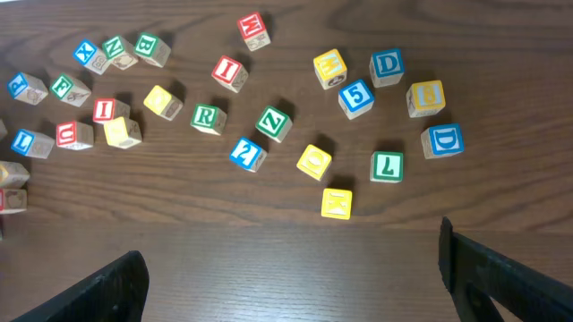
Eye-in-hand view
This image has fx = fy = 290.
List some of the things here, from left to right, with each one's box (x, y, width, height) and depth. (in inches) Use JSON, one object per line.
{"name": "blue letter block", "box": [7, 72, 22, 26], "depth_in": 16.1}
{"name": "blue letter block", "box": [12, 130, 24, 26], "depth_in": 15.5}
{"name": "blue letter block", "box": [73, 39, 38, 36], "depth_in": 15.5}
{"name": "yellow letter block", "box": [104, 117, 38, 32], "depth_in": 14.5}
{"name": "yellow letter block", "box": [144, 86, 39, 35], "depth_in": 14.3}
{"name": "yellow letter block", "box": [296, 145, 35, 36], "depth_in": 12.7}
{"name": "yellow letter block", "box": [313, 49, 34, 40], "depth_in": 13.1}
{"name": "yellow letter block", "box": [321, 189, 31, 31], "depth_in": 12.2}
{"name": "blue letter block", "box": [370, 49, 35, 39], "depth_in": 12.6}
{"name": "yellow letter block", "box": [406, 80, 40, 37], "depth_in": 12.2}
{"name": "blue letter block", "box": [422, 123, 43, 35], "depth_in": 11.9}

